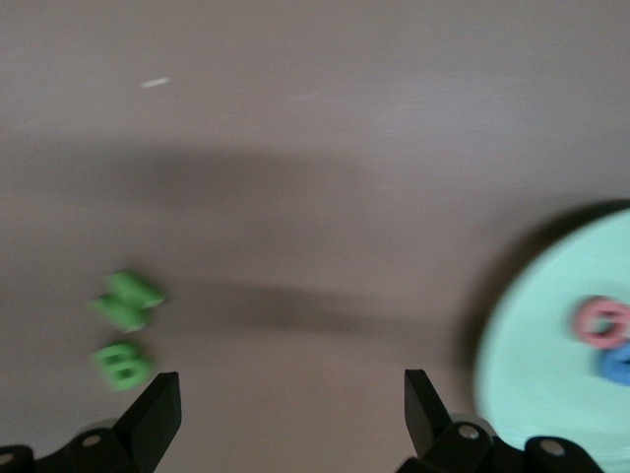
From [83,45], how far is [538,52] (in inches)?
9.72

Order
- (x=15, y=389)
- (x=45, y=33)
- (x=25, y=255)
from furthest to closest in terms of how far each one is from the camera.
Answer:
(x=15, y=389) → (x=25, y=255) → (x=45, y=33)

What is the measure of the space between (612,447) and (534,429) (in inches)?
2.26

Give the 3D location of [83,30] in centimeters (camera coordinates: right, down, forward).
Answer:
(-12.5, -11.1, 20.1)

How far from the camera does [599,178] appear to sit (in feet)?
0.73

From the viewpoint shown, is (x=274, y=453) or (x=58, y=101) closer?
(x=58, y=101)

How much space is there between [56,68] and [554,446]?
0.27 m

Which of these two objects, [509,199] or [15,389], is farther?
[15,389]

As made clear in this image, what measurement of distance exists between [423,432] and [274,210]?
14.3 cm

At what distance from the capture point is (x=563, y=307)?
235 millimetres

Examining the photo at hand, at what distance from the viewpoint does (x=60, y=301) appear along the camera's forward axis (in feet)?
0.78

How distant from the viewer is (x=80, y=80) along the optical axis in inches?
8.16

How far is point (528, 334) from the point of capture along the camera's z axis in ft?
0.78

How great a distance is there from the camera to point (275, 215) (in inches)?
8.86

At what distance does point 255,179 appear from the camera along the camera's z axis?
0.723 ft

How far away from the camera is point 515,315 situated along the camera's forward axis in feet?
0.71

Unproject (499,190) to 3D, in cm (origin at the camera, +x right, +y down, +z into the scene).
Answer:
(10.7, -2.8, 22.3)

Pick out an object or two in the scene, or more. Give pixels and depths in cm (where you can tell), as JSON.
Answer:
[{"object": "red letter", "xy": [602, 321], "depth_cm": 23.6}, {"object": "blue letter", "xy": [620, 363]}]
